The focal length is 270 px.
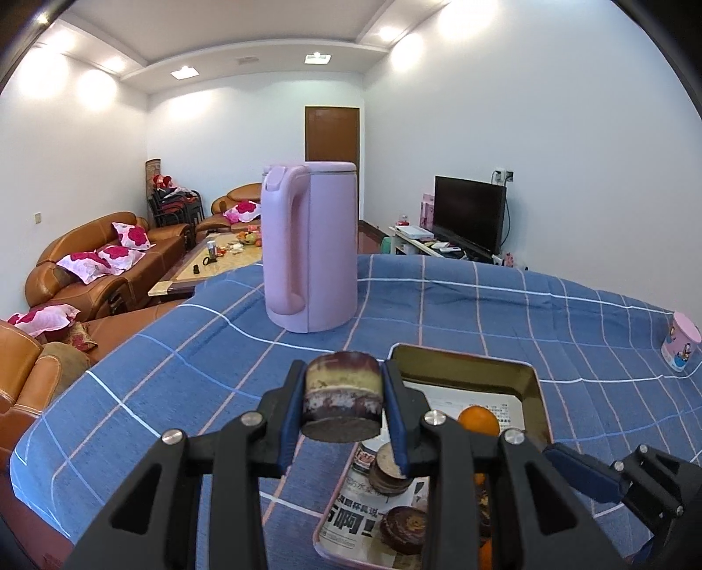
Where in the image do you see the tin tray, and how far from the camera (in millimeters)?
[533, 386], 195 millimeters

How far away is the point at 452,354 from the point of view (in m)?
0.241

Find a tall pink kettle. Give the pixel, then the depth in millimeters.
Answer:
[309,246], 303 millimeters

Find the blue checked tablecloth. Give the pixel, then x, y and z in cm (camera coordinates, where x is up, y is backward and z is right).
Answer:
(483, 307), at (-1.2, -37.6, 21.7)

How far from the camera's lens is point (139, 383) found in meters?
0.210

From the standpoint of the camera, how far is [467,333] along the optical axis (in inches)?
13.59

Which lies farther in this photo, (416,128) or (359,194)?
(359,194)

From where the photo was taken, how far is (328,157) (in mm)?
3835

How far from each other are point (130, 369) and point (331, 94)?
4.597 metres

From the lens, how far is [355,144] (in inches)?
151.09

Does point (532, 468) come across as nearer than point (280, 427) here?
Yes

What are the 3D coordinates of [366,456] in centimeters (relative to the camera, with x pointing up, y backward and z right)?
(-12.2, -18.4, 1.8)

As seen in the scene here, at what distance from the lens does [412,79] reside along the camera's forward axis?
2.107 meters

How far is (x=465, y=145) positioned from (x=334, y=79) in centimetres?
300.0

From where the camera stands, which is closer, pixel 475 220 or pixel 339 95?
pixel 475 220

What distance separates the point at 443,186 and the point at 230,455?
2.186m

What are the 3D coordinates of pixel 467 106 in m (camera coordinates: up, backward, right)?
(1.506, -1.515, 0.969)

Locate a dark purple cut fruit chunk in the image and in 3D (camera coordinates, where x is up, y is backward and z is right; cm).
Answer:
(342,401), at (-3.6, -9.1, 0.0)

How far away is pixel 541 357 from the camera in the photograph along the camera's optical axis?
28.5 centimetres

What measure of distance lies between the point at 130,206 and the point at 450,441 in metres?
4.195

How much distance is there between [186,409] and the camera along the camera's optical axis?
0.211 m

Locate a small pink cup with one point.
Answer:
(680, 342)
